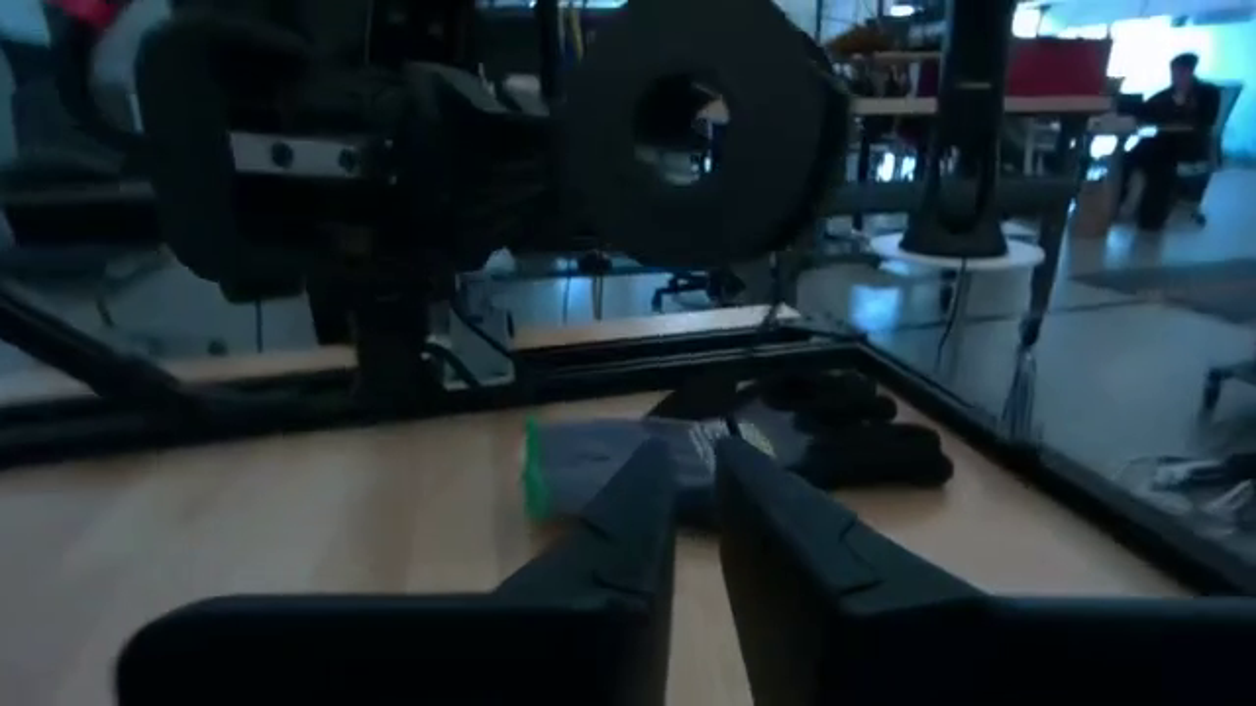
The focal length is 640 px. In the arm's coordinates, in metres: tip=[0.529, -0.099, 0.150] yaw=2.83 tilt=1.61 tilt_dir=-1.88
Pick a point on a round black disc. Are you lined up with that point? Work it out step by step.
Round black disc: pixel (685, 128)
Going straight down, the gripper lands: below the image
Error right in the image ≈ 0.003 m
Error up in the image ≈ 0.078 m
Image right, in the arm's axes = (cos(yaw), sin(yaw)) = (cos(2.83), sin(2.83)) = (-0.952, 0.307)
Image up, in the arm's axes = (-sin(yaw), cos(yaw)) = (-0.307, -0.952)
Move = error right * image right + error up * image up = 0.003 * (-0.952, 0.307) + 0.078 * (-0.307, -0.952) = (-0.027, -0.073) m
New position = tip + move = (0.529, -0.099) + (-0.027, -0.073) = (0.502, -0.172) m
Distance to move = sqrt((-0.027)^2 + (-0.073)^2) = 0.078 m
Lined up (within 0.02 m)? 0.078 >= 0.02, so no
